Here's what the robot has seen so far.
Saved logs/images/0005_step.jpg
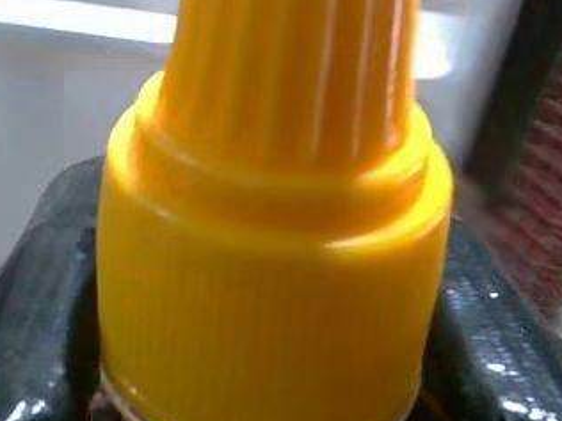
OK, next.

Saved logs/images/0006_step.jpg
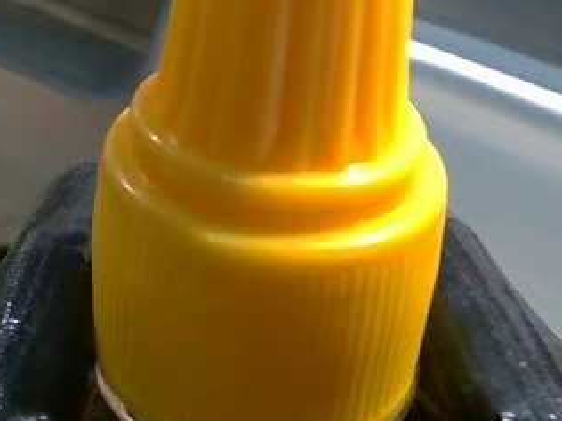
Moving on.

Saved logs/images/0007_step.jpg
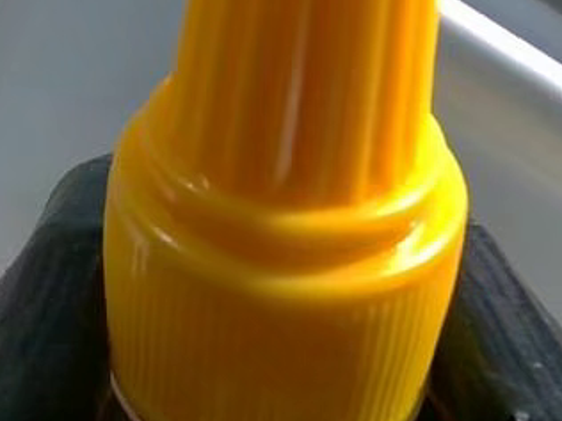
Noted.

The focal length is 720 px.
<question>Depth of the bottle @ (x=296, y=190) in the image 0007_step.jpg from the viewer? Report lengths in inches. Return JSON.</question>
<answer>{"answer_in": 2.2}</answer>
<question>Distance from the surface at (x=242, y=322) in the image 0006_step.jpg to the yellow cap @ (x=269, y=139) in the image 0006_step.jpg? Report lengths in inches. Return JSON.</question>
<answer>{"answer_in": 0.6}</answer>
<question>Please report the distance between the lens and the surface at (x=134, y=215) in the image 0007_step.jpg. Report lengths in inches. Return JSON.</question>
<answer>{"answer_in": 2.3}</answer>
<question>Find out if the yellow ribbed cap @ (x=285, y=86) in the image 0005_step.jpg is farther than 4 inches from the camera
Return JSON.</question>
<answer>{"answer": false}</answer>
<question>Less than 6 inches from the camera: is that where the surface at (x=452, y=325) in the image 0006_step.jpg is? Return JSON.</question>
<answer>{"answer": true}</answer>
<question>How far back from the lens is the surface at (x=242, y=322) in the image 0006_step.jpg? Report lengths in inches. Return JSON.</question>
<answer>{"answer_in": 2.2}</answer>
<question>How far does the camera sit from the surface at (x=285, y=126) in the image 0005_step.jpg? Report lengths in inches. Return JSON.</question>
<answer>{"answer_in": 2.2}</answer>
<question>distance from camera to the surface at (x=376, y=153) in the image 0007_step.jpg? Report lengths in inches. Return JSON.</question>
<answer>{"answer_in": 2.2}</answer>
